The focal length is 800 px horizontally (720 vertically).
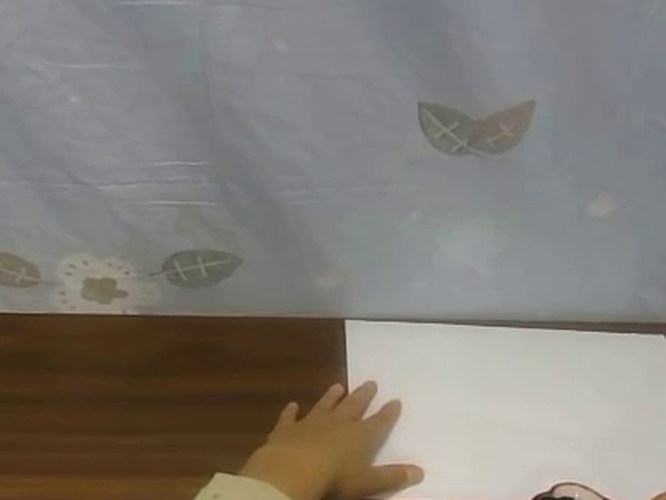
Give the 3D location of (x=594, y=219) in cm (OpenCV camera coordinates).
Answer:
(21.5, -2.8, 66.8)

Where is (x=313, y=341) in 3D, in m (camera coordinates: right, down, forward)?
(-0.017, 0.090, 0.708)

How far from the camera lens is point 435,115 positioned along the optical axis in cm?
58.6

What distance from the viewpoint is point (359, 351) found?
0.712 m

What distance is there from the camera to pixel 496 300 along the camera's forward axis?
2.418 feet

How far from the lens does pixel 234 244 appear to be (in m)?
0.668

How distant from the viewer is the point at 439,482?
1.899 ft

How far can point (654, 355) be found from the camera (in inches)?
29.14

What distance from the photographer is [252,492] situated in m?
0.424

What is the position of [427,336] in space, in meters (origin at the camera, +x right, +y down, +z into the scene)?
(0.087, 0.089, 0.746)

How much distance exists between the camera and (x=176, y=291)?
70.1 centimetres

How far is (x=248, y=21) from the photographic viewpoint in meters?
0.524
